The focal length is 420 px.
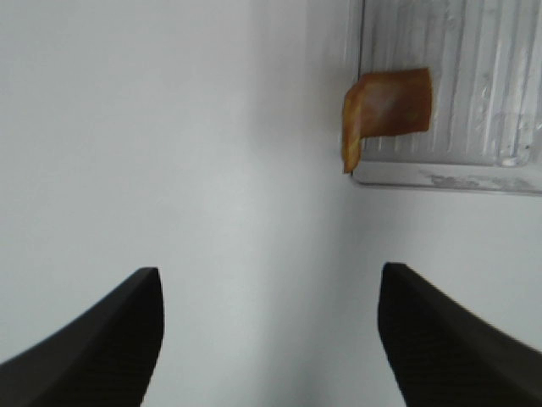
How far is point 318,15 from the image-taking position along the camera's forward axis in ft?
0.894

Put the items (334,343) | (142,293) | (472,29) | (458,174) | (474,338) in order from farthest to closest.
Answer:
(334,343) > (458,174) > (472,29) > (142,293) > (474,338)

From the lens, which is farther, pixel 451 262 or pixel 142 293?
pixel 451 262

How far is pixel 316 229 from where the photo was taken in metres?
0.304

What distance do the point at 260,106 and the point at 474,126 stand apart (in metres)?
0.144

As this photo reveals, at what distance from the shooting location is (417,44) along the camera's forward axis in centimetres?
27.3

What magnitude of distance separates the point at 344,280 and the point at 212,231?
105 mm

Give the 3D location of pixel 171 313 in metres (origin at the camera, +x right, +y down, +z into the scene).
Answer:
(-0.076, 0.099, 0.325)

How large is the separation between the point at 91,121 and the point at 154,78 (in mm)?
55

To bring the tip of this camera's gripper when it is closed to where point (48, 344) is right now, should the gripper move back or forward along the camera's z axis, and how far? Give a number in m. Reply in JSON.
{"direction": "back", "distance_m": 0.042}

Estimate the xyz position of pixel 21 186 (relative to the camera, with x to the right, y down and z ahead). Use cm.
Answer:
(-18.1, 0.1, 30.8)

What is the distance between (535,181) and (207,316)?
0.838ft

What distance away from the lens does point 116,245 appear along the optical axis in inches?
12.39

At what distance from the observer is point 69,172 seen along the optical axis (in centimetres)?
30.4

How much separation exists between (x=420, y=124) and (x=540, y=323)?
0.579 feet

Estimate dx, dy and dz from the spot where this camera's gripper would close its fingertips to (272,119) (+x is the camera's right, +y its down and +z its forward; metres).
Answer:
(0.002, -0.077, 0.167)

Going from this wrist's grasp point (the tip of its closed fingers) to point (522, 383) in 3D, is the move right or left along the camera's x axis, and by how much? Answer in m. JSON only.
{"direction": "right", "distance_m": 0.038}

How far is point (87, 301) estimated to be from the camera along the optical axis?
0.327 meters

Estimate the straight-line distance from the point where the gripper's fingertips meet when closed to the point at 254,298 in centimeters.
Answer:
20.6

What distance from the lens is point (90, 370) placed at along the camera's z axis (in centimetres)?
7.4

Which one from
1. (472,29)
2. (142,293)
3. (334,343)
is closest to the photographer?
(142,293)

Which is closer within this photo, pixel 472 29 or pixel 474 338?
pixel 474 338

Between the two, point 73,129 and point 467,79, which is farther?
point 73,129

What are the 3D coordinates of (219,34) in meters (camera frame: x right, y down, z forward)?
(-0.033, -0.100, 0.278)

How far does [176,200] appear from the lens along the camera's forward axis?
0.999 ft

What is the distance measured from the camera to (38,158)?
0.303 metres
